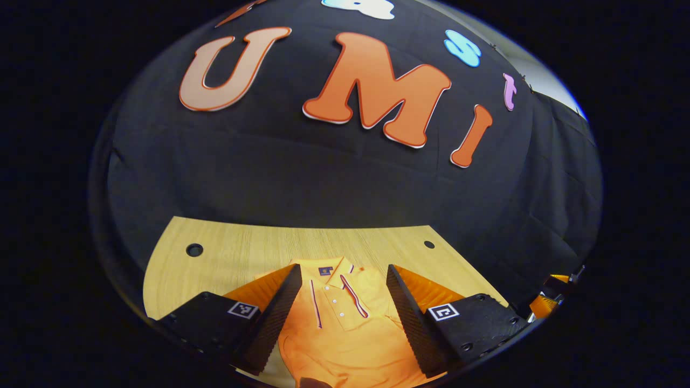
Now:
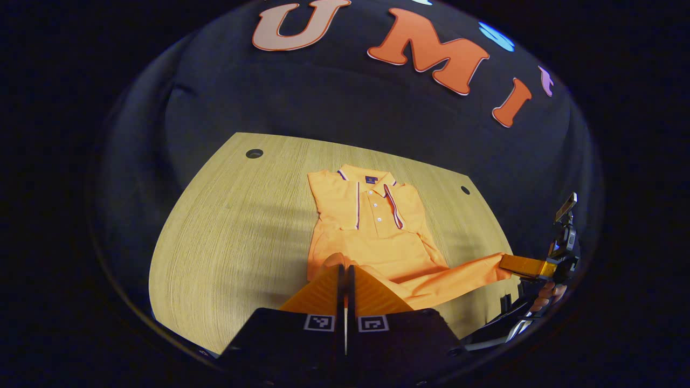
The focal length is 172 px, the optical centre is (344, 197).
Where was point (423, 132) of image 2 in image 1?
[376, 199]
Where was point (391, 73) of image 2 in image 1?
[333, 136]
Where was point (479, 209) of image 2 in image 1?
[447, 259]
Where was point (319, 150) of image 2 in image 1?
[260, 237]
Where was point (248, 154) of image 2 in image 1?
[188, 250]
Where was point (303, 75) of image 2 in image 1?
[227, 148]
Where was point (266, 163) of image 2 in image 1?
[209, 262]
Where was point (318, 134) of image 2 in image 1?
[257, 218]
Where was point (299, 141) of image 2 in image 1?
[238, 227]
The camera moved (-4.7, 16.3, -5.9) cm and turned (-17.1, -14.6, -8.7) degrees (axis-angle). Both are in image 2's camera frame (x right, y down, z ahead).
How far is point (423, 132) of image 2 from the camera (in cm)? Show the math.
Same point in image 1: (376, 199)
Lens distortion: too large to triangulate
Depth ~ 60.1 cm
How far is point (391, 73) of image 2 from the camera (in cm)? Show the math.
Same point in image 1: (333, 136)
Lens distortion: too large to triangulate
Depth ~ 40.2 cm
